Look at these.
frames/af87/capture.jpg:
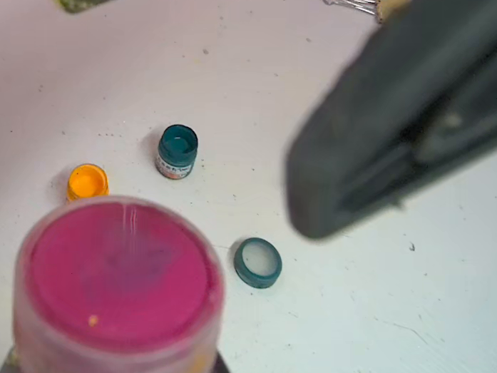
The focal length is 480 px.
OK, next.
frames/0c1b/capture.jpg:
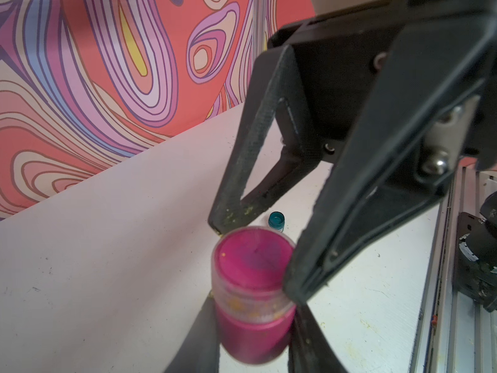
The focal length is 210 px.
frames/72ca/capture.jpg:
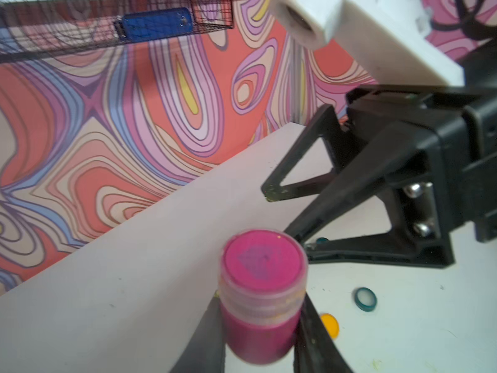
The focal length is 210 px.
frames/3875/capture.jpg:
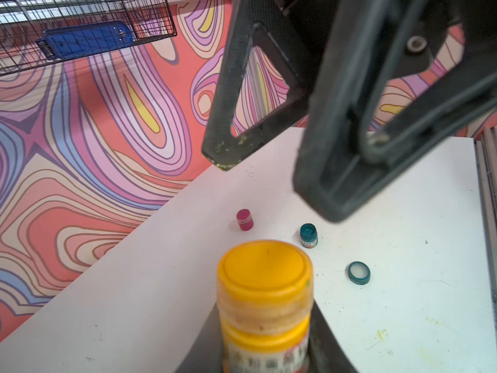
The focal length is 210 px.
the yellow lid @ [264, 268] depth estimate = 2.7 inches
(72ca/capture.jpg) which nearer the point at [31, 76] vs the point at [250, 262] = the point at [250, 262]
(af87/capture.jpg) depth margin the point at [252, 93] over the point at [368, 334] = 4.0 inches
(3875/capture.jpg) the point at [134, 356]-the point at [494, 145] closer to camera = the point at [134, 356]
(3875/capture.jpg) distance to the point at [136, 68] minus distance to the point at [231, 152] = 17.7 inches
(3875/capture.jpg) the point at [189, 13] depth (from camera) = 24.6 inches
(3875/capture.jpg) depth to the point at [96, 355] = 14.3 inches
